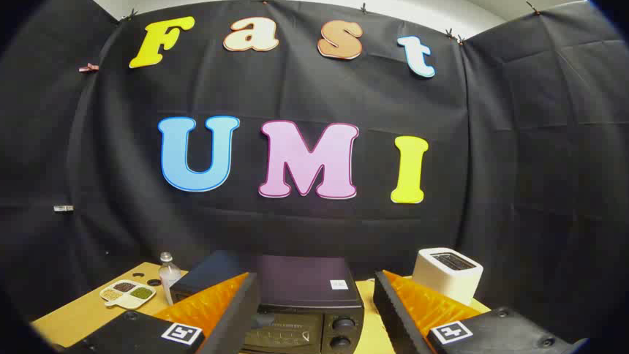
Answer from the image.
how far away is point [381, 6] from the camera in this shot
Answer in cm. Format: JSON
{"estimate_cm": 92.6}
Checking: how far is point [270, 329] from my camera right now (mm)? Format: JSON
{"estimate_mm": 315}
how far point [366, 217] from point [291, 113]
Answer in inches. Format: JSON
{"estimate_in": 21.2}
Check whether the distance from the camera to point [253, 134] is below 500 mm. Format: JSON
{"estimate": false}
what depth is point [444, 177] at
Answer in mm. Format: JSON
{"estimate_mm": 973}
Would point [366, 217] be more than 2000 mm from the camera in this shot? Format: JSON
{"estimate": false}
